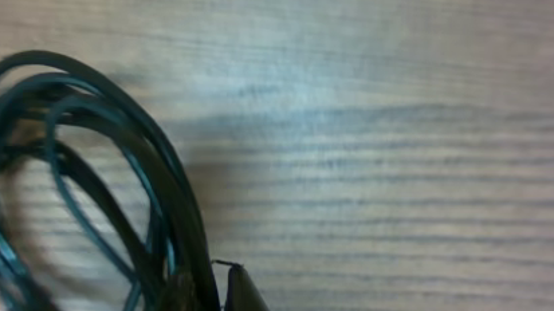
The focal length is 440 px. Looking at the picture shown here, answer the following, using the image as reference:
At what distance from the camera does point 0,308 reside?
0.664 feet

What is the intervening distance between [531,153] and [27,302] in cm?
25.5

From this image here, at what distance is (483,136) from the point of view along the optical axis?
0.756 feet

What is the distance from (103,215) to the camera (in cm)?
20.7

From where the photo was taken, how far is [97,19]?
0.210 m

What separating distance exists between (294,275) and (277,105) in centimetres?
8.4

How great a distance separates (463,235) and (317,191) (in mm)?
75

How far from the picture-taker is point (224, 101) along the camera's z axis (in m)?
0.217

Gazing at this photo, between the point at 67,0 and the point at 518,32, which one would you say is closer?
the point at 67,0

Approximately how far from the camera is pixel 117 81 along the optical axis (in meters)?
0.211

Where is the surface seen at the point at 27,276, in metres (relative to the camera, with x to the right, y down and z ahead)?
(-0.118, 0.058, 0.196)

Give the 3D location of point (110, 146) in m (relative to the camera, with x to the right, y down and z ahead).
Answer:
(-0.084, -0.004, 0.210)

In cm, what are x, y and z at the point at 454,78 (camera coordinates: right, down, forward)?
(8.8, -3.9, 23.0)

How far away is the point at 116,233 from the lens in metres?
0.208

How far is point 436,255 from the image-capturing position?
22.7 cm

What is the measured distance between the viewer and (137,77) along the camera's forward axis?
212mm

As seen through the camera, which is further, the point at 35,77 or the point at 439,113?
the point at 439,113

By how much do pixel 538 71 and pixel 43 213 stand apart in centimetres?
25.9

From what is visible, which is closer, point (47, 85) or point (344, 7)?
point (47, 85)

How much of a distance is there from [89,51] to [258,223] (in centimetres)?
12.2

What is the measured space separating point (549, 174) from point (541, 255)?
0.040 m
